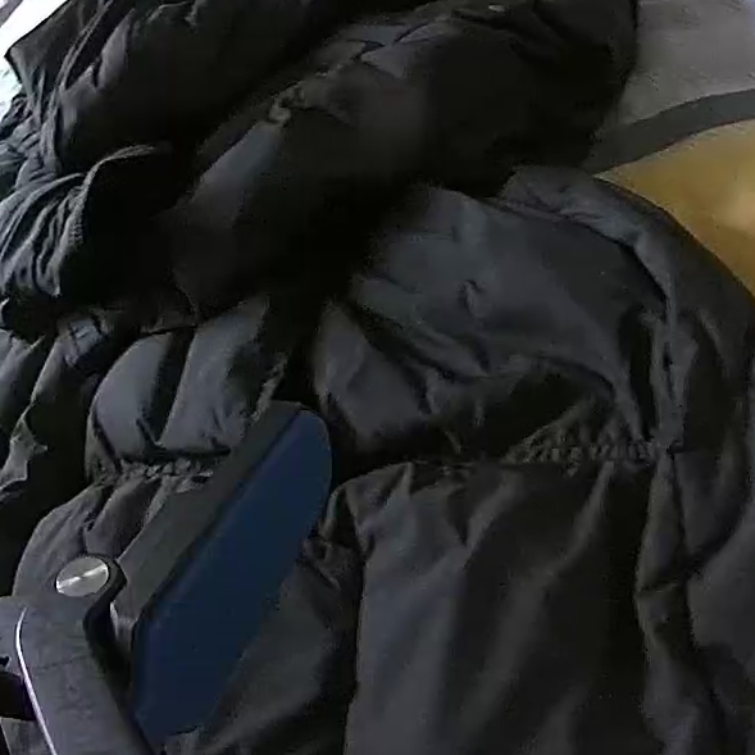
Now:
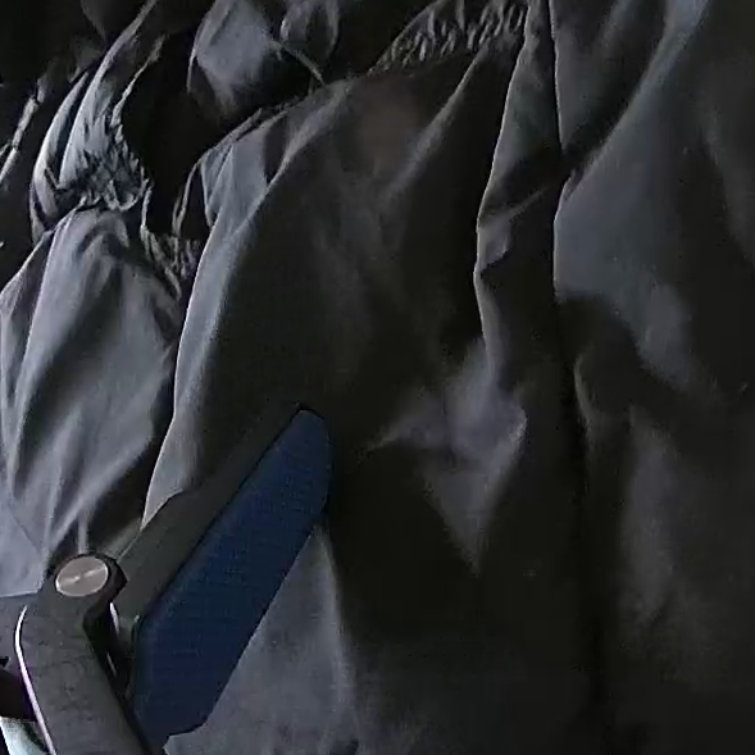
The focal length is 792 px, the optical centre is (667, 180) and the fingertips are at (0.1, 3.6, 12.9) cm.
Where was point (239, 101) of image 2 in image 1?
[378, 444]
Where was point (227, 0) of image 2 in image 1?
[354, 345]
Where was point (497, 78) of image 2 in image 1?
[628, 494]
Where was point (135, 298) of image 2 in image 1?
[294, 584]
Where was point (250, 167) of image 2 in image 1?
[437, 522]
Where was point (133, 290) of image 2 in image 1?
[293, 578]
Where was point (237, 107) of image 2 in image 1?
[376, 448]
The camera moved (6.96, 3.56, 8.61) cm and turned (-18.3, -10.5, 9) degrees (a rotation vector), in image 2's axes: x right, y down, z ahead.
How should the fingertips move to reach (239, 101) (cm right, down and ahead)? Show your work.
In image 1: (378, 444)
Lens distortion: too large to triangulate
Estimated depth: about 17.9 cm
Right of the camera: about -10.9 cm
Down from the camera: about -2.0 cm
Offset = (right, down, depth) - fingertips = (-10.9, -2.0, 17.9) - (0.1, 3.6, 12.9) = (-11.0, -5.6, 5.0) cm
Would closing now pinch that exact spot? no
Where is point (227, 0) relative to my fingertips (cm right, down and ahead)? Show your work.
In image 1: (354, 345)
Lens distortion: too large to triangulate
Estimated depth: about 19.8 cm
Right of the camera: about -12.6 cm
Down from the camera: about -5.2 cm
Offset = (right, down, depth) - fingertips = (-12.6, -5.2, 19.8) - (0.1, 3.6, 12.9) = (-12.7, -8.8, 6.9) cm
Would closing now pinch that exact spot? no
